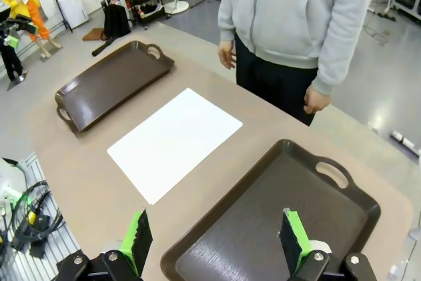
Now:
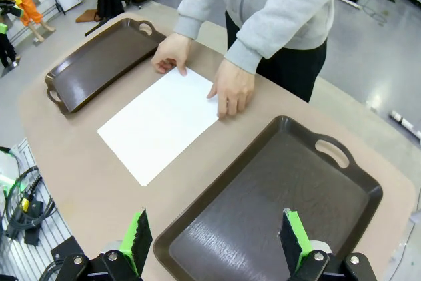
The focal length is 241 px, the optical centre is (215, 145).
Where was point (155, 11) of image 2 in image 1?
[161, 32]
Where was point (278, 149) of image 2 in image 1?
[280, 171]
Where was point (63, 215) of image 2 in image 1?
[69, 228]
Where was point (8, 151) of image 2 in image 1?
[15, 164]
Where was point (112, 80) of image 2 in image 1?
[121, 101]
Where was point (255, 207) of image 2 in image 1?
[258, 226]
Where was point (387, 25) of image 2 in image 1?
[388, 44]
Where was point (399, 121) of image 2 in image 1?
[401, 141]
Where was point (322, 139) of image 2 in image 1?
[322, 161]
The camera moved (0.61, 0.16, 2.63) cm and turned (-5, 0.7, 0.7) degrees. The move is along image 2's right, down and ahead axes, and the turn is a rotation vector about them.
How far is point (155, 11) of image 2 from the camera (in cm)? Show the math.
Same point in image 1: (161, 32)
Lens distortion: too large to triangulate
Depth by eye: about 242.7 cm
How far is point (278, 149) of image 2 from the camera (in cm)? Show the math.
Same point in image 1: (280, 171)
Lens distortion: small
With the camera's turn undone = (280, 171) rotated by (5, -0.7, -0.7) degrees = (277, 149)
Parallax in x = 277 - 278 = -1 px, too small to triangulate
Depth by eye: about 49.4 cm
